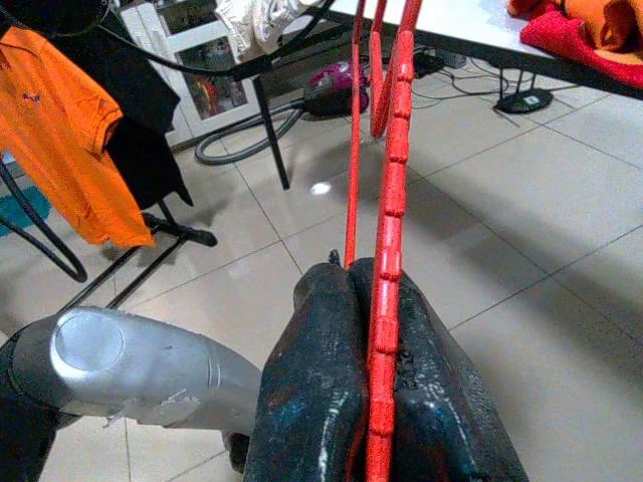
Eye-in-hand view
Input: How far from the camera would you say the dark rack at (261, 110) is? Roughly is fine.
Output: 1.18 m
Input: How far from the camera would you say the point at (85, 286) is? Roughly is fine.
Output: 1.25 m
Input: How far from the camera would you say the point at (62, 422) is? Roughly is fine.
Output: 0.36 m
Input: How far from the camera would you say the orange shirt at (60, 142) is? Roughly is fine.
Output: 0.97 m
